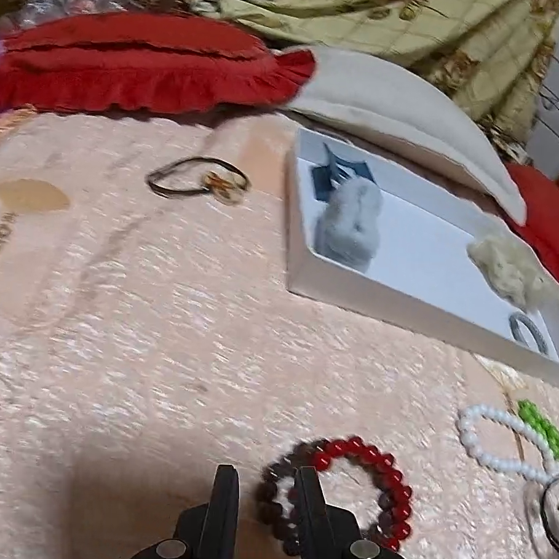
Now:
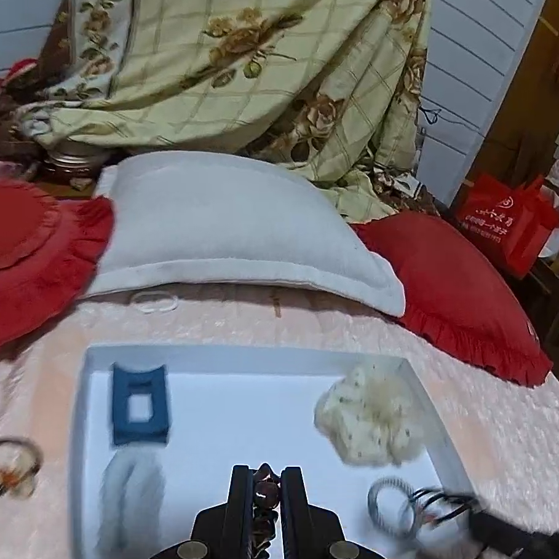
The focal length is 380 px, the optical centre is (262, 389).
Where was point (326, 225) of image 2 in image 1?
[476, 134]
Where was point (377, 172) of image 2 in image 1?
[494, 134]
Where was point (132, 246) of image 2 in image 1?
[330, 88]
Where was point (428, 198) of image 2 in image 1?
[533, 171]
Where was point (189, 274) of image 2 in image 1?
[374, 124]
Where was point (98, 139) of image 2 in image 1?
[263, 28]
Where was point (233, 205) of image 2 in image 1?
[410, 91]
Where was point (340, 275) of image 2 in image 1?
[483, 172]
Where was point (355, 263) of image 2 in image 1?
[496, 170]
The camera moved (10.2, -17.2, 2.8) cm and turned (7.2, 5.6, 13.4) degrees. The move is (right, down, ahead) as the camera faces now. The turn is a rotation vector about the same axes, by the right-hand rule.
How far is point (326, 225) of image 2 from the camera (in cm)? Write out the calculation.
In image 1: (476, 134)
Lens distortion: too large to triangulate
Depth by eye ≈ 43.5 cm
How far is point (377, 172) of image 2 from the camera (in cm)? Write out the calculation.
In image 1: (494, 134)
Lens distortion: too large to triangulate
Depth by eye ≈ 89.6 cm
